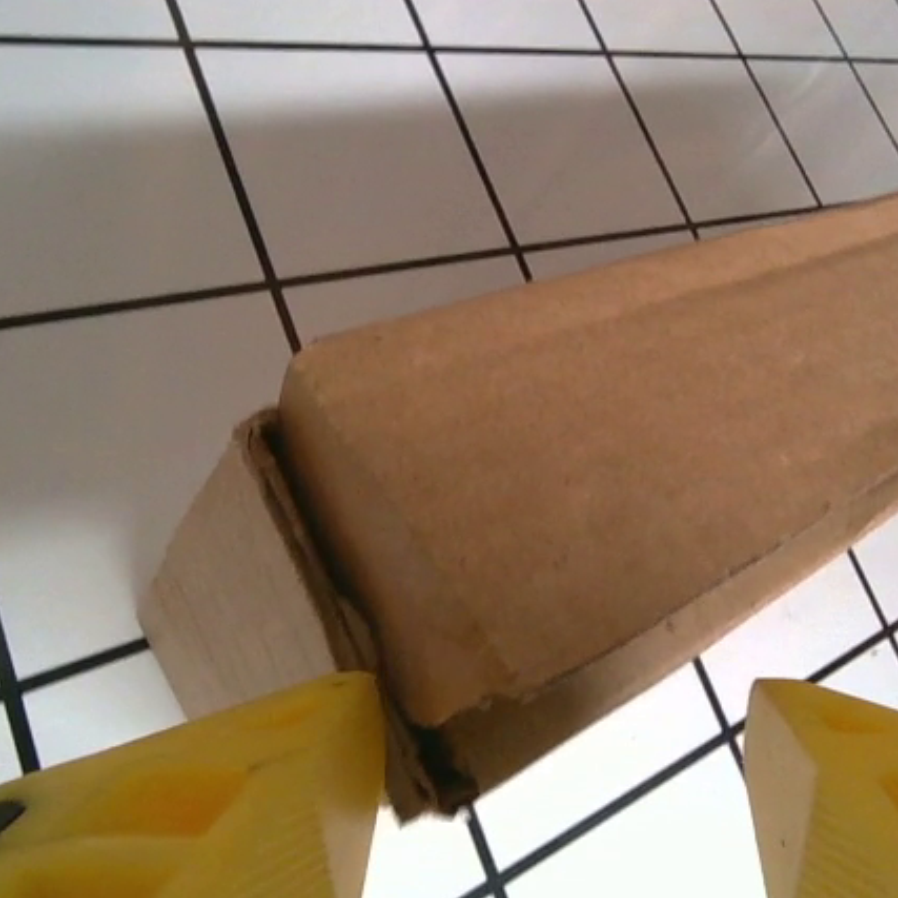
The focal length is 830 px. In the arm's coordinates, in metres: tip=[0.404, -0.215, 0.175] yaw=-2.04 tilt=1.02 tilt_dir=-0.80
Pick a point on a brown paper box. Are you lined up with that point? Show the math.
Brown paper box: pixel (556, 482)
Going straight down, the gripper lands at: (550, 720)
Offset right in the picture ≈ -0.002 m
Offset up in the picture ≈ 0.027 m
Picture right, in the arm's axes = (cos(yaw), sin(yaw)) = (cos(-2.04), sin(-2.04)) = (-0.452, -0.892)
Picture up, in the arm's axes = (-sin(yaw), cos(yaw)) = (0.892, -0.452)
Move = offset right * picture right + offset up * picture up = -0.002 * (-0.452, -0.892) + 0.027 * (0.892, -0.452) = (0.025, -0.010) m
Goal = tip + move = (0.404, -0.215) + (0.025, -0.010) = (0.429, -0.225) m
Length of the move = sqrt(0.025^2 + (-0.010)^2) = 0.027 m
Lined up (within 0.02 m)? 0.027 >= 0.02, so no
